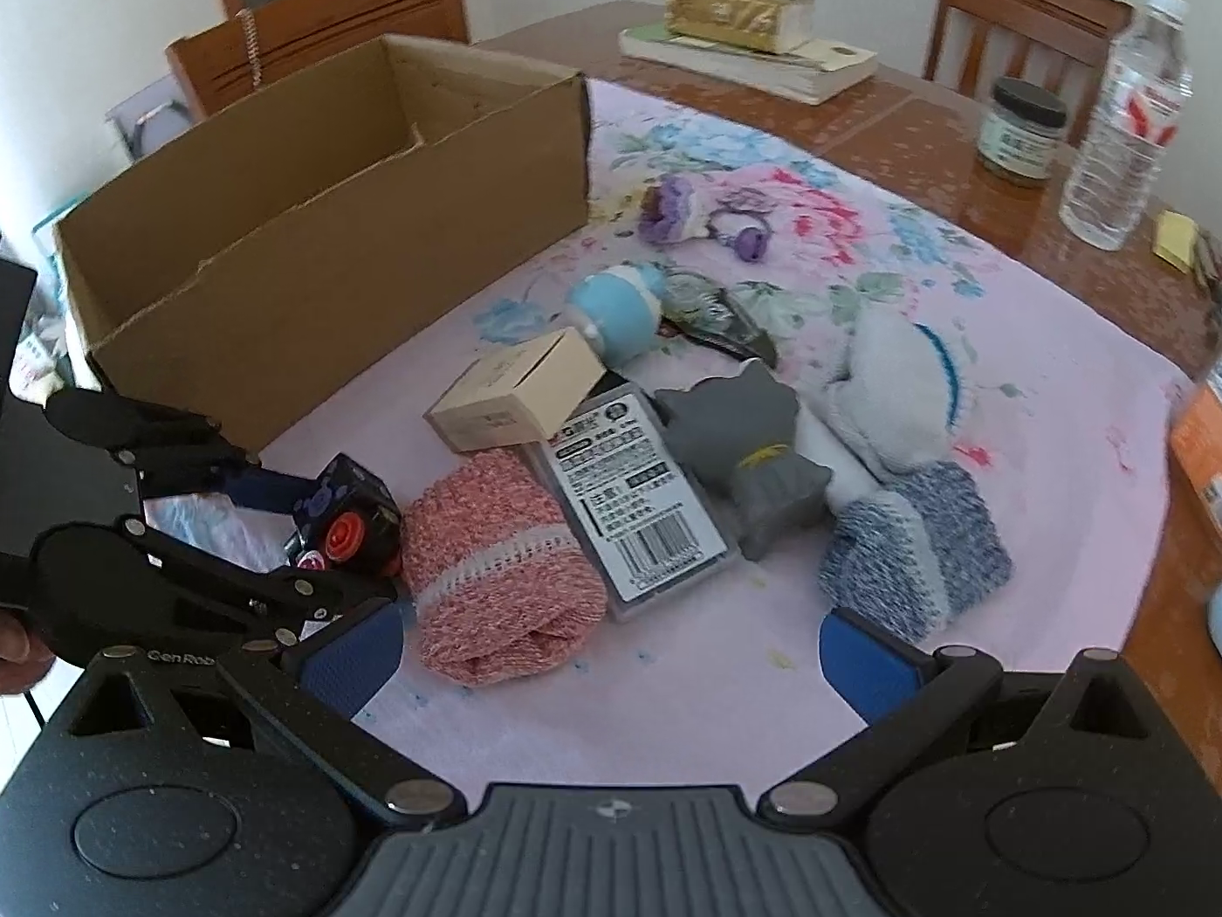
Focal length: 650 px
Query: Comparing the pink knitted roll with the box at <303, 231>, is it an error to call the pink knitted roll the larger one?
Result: yes
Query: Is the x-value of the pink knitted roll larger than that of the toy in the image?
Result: no
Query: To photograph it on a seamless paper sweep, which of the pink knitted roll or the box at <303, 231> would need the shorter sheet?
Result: the pink knitted roll
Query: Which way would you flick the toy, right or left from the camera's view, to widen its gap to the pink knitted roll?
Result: right
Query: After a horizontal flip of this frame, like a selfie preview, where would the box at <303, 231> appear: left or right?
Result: right
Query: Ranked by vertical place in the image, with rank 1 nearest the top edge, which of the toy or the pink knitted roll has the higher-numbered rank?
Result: the pink knitted roll
